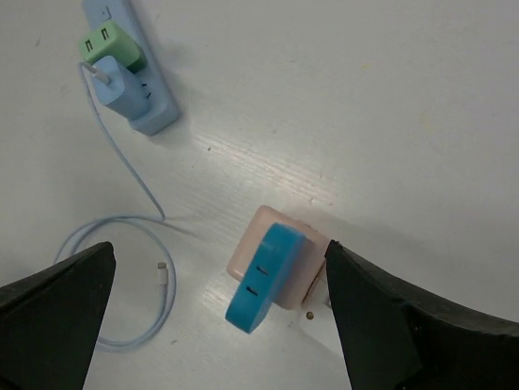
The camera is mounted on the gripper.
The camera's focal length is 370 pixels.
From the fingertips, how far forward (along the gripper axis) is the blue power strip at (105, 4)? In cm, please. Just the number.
32.4
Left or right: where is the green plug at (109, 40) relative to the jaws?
left
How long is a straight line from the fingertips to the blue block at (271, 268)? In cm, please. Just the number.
5.7
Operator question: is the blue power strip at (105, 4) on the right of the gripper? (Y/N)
N
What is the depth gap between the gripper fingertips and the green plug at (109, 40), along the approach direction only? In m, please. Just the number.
0.228
